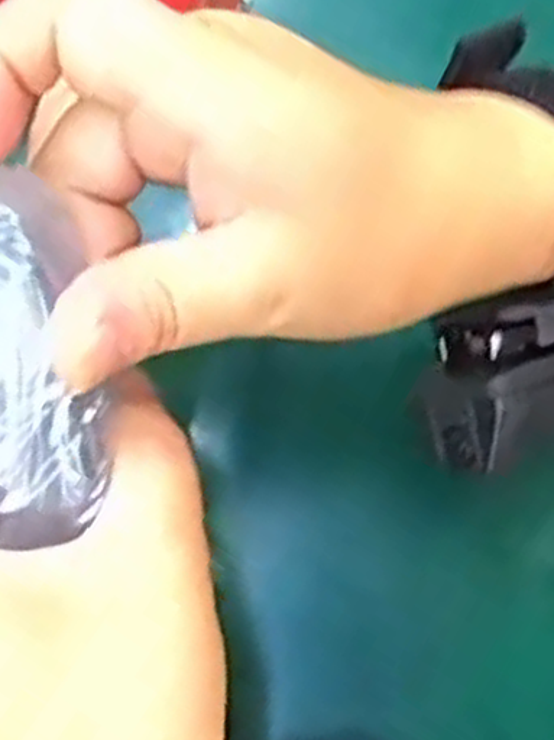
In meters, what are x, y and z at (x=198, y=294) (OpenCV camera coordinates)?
(-0.015, -0.014, 0.204)

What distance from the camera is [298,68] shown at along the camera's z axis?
20.9 cm

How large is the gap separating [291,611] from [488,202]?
0.147 m

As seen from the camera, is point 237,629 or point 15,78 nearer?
point 15,78

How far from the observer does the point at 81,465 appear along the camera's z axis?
211 millimetres

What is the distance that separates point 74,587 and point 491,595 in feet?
0.522

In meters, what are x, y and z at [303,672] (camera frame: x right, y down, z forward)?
(0.008, 0.091, 0.314)

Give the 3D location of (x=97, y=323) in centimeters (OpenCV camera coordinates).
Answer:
(-3.3, -0.8, 19.4)

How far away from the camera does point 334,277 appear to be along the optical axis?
218 millimetres

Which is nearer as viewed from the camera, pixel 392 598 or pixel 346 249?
pixel 346 249

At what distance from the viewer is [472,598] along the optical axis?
0.319 m

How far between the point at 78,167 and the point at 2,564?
81 mm

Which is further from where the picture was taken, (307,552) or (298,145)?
(307,552)

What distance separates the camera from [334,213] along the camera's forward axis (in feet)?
0.697

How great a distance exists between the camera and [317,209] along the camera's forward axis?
211 mm

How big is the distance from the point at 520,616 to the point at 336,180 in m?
0.164

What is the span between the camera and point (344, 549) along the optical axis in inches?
12.77

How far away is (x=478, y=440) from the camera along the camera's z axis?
0.264 m

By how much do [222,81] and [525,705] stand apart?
0.205 meters

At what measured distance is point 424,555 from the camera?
0.323 metres

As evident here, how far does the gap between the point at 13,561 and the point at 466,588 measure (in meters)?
0.163
